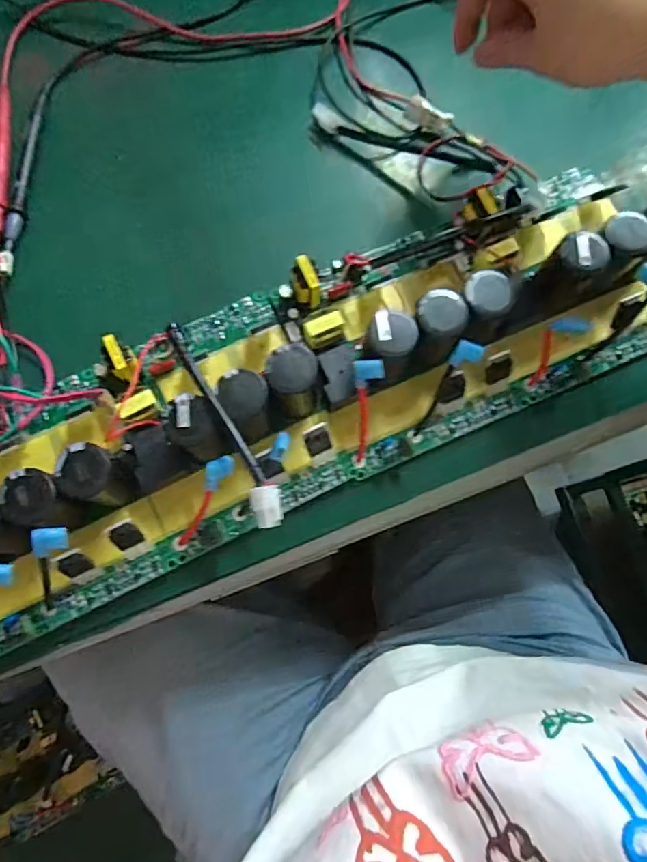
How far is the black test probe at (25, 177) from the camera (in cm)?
37.6
